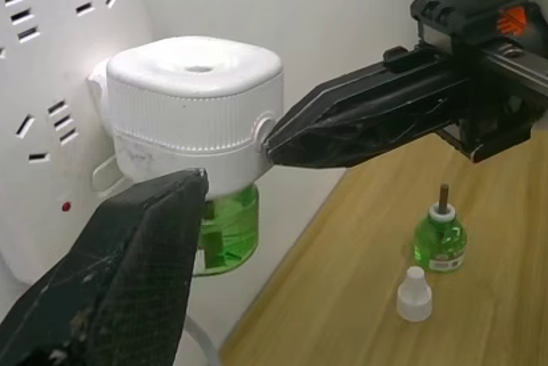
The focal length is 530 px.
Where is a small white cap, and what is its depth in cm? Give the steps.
Location: (412, 294)
Edge pixels: (414, 266), (414, 321)
Size in the image = 321 − 266 = 55 px
True size ≈ 4.2 cm
Distance = focal length × true size / size in the image = 530 × 4.2 / 55 = 40.5 cm
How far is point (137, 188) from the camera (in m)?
0.087
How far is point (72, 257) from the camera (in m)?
0.067
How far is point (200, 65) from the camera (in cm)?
18.1
